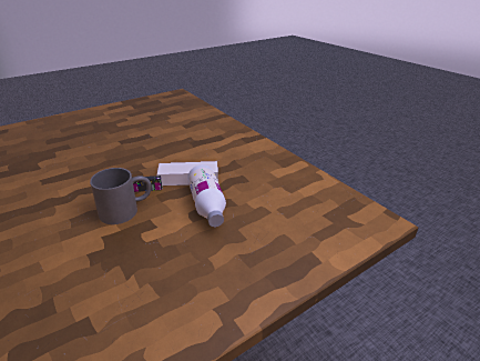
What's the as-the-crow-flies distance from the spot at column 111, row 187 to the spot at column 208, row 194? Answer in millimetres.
220
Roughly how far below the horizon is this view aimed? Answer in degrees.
34
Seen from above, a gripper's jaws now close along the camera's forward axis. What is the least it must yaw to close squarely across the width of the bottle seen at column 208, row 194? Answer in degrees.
74
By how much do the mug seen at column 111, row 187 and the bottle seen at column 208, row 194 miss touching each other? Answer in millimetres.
83
